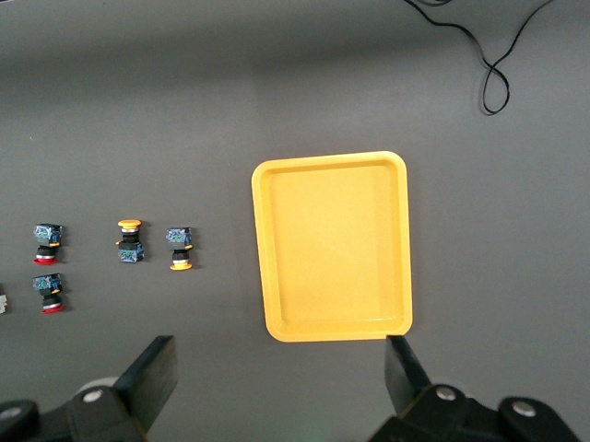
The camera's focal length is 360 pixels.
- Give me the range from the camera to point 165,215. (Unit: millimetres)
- Approx. 687 millimetres
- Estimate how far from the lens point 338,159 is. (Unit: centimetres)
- Approx. 60.5 centimetres
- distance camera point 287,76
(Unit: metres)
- Approx. 0.622 metres
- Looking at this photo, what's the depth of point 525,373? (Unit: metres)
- Approx. 0.651 metres
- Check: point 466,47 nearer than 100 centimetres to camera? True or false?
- True
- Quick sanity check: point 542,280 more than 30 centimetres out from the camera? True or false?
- True
